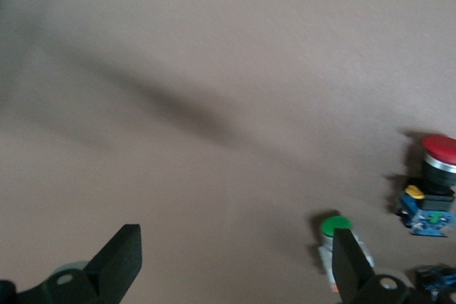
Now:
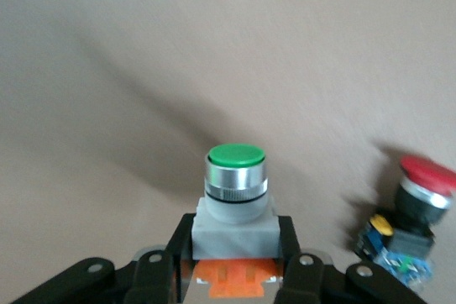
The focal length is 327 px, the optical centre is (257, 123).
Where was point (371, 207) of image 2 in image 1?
[403, 178]
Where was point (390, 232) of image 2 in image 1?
[422, 197]
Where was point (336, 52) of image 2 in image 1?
[362, 68]
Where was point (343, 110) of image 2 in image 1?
[373, 110]
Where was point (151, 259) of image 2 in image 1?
on the gripper
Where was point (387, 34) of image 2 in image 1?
[400, 46]
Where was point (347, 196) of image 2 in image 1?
[383, 173]
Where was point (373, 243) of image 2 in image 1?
[409, 206]
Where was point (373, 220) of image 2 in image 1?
[407, 190]
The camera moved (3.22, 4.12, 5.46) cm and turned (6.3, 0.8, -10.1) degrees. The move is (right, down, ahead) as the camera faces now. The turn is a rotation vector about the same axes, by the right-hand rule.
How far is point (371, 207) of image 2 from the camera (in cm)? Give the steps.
In image 1: (403, 178)
Lens distortion: small
Without the rotation = (403, 178) rotated by (-6.3, -0.8, 10.1) degrees = (386, 240)
Shift in y = 240 - 207 = 33 px
Pixels from centre = 240 - 123 = 117 px
Depth = (focal length * move down - pixels from centre * move ahead) / shift = (327 * 4.12 - 117 * 5.46) / 33 = (1347.24 - 638.82) / 33 = 708.42 / 33 = 21.5 cm
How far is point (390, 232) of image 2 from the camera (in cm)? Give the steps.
In image 1: (422, 197)
Lens distortion: small
Without the rotation = (422, 197) rotated by (-6.3, -0.8, 10.1) degrees = (403, 264)
Shift in y = 264 - 232 = 32 px
Pixels from centre = 264 - 123 = 141 px
Depth = (focal length * move down - pixels from centre * move ahead) / shift = (327 * 4.12 - 141 * 5.46) / 32 = (1347.24 - 769.86) / 32 = 577.38 / 32 = 18.0 cm
